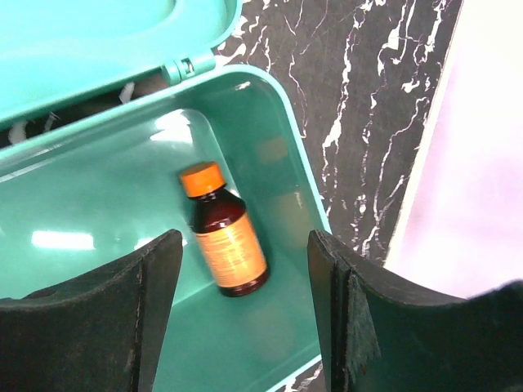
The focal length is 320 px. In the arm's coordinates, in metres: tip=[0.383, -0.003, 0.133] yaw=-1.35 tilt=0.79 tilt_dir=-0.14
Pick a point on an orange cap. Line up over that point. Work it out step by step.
Orange cap: at (202, 179)
Spot straight below the gripper: (207, 206)
Offset right in the picture ≈ -0.003 m
Offset up in the picture ≈ 0.018 m
Picture right, in the arm's axes = (cos(yaw), sin(yaw)) = (cos(-1.35), sin(-1.35)) = (0.219, -0.976)
Picture up, in the arm's axes = (-sin(yaw), cos(yaw)) = (0.976, 0.219)
Move = offset right × picture right + offset up × picture up = -0.003 × (0.219, -0.976) + 0.018 × (0.976, 0.219) = (0.017, 0.007) m
Target = tip + move = (0.383, -0.003) + (0.017, 0.007) = (0.400, 0.004) m
Length of the move = √(0.017² + 0.007²) = 0.018 m
Already lined up (within 0.02 m)? 0.018 < 0.02, so yes
